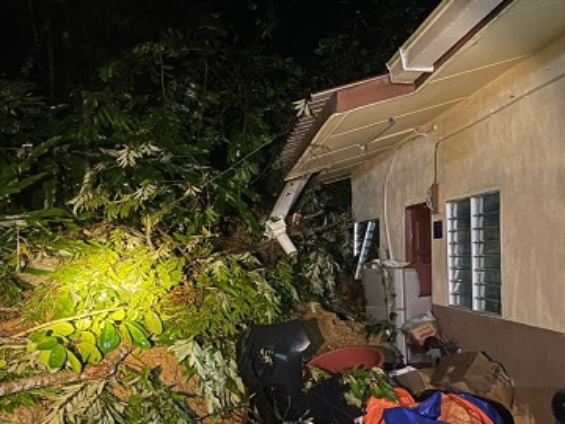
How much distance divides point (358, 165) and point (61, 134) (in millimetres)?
6007

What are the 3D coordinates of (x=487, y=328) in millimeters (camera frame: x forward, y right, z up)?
(6446, 2290, -1306)

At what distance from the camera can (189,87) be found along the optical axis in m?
9.06

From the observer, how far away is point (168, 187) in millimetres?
6268

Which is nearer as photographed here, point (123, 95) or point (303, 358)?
point (303, 358)

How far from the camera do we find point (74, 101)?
8.62 metres

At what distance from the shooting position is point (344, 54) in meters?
12.1

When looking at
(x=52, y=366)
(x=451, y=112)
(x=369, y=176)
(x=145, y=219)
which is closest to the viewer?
(x=52, y=366)

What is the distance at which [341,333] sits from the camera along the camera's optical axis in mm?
8011

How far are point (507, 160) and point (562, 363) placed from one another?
6.84 ft

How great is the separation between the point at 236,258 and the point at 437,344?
10.1 ft

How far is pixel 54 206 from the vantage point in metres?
5.83

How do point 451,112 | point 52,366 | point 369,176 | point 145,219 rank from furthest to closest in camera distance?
point 369,176
point 451,112
point 145,219
point 52,366

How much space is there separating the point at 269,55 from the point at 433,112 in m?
4.22

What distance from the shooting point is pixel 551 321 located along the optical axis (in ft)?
16.9

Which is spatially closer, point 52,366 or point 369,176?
point 52,366

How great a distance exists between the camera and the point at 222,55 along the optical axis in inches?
389

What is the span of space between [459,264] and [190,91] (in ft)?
15.5

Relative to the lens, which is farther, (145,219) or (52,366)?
(145,219)

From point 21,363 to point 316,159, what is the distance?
4747mm

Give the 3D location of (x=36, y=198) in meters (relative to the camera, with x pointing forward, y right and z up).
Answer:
(6.13, -2.52, 0.13)

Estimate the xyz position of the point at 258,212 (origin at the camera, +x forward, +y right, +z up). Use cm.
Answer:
(947, -39, -1)

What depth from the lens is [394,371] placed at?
6984mm
